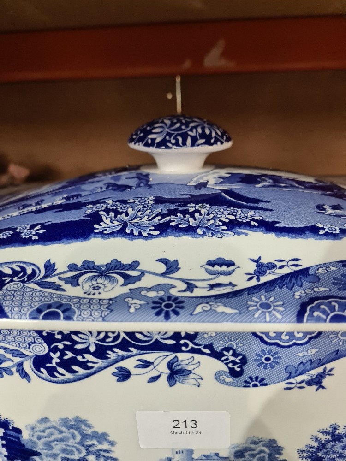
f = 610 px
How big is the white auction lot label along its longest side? 3.7 cm
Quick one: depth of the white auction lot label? 24.8 cm
